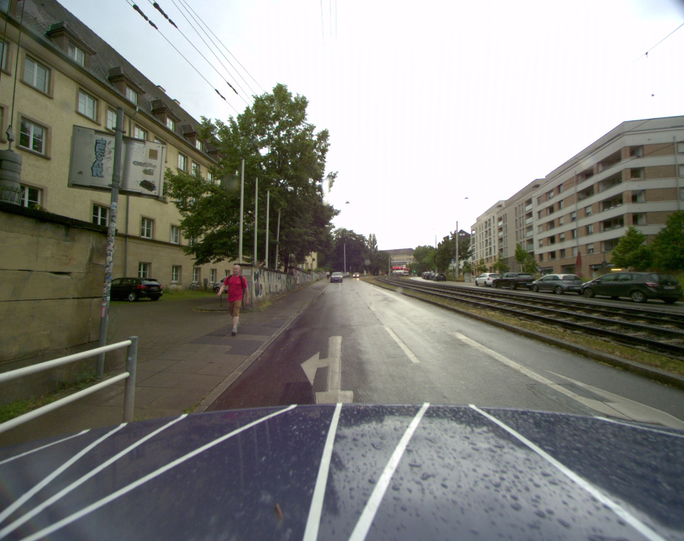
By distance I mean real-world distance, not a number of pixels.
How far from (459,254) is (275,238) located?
39281 millimetres

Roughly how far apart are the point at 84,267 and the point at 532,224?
6904cm

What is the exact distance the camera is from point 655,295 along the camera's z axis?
12962 mm

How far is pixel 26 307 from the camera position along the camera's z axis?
2.84 meters

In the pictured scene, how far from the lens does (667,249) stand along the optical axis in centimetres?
2857

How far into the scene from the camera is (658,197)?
3283cm

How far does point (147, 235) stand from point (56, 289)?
85.2 ft

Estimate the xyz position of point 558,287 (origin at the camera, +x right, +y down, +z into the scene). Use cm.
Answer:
(1580, 126, 1899)

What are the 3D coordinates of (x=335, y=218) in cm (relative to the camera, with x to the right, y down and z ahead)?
(-62, -457, 2304)

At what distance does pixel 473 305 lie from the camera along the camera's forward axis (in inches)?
461

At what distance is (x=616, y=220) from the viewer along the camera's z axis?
122ft

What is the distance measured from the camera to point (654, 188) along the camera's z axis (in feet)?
108

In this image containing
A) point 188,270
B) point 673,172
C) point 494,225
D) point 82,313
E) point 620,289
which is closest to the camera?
point 82,313

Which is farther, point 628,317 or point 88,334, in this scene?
point 628,317

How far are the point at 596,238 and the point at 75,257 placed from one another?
53.9 meters

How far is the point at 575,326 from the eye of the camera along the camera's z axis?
7.95m

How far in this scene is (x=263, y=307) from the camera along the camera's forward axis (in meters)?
11.5

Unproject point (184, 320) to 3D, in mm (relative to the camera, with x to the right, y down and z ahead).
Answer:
(-5634, 1786, 9102)

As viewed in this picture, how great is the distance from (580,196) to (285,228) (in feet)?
161

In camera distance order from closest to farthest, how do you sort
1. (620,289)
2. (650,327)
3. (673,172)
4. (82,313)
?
(82,313)
(650,327)
(620,289)
(673,172)

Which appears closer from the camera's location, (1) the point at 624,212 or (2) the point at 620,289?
(2) the point at 620,289

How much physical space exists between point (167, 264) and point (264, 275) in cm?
1764

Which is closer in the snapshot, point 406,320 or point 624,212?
point 406,320
